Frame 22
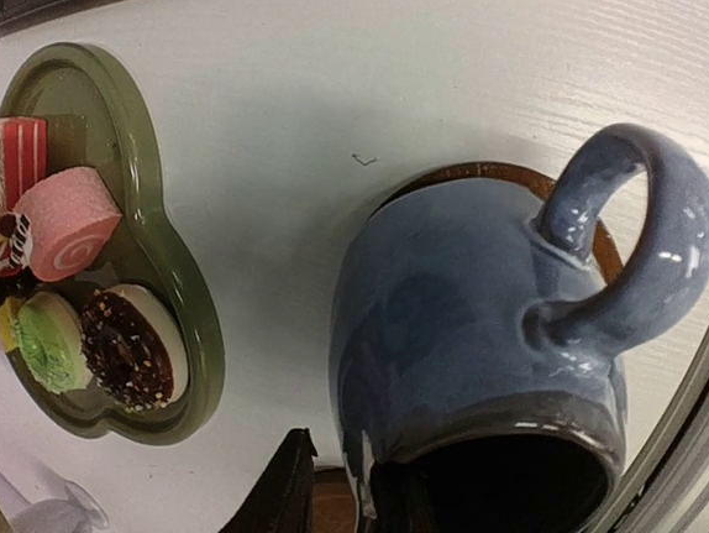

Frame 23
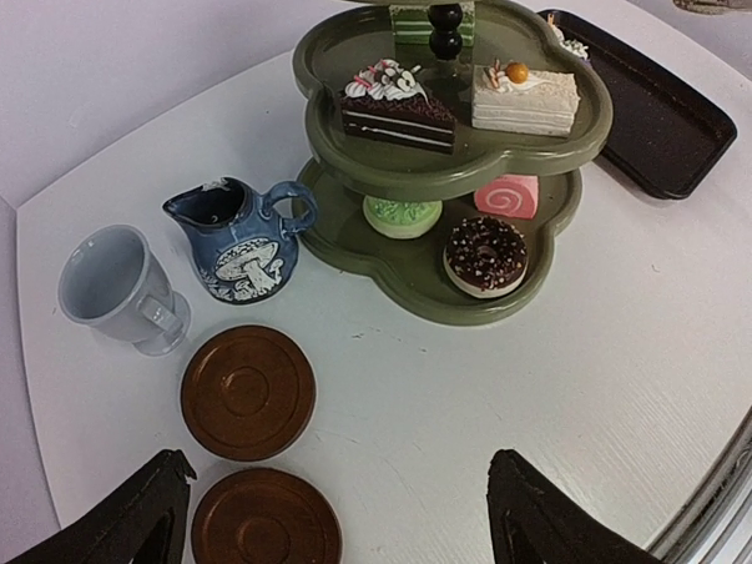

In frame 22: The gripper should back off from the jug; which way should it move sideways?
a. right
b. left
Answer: b
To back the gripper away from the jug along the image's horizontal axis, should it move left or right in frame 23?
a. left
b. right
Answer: b
